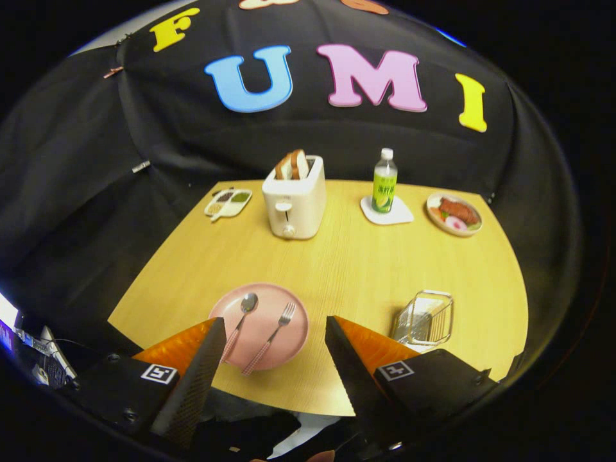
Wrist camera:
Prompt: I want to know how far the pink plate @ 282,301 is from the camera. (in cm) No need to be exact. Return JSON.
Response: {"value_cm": 40}

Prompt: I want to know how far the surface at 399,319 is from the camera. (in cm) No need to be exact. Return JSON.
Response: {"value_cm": 32}

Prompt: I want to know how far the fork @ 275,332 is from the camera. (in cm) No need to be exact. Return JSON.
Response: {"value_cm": 35}

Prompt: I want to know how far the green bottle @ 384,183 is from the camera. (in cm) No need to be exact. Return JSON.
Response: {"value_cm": 51}

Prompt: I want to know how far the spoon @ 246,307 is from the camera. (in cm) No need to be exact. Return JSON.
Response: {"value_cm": 39}

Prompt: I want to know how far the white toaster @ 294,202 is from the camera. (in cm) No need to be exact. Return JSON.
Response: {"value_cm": 48}

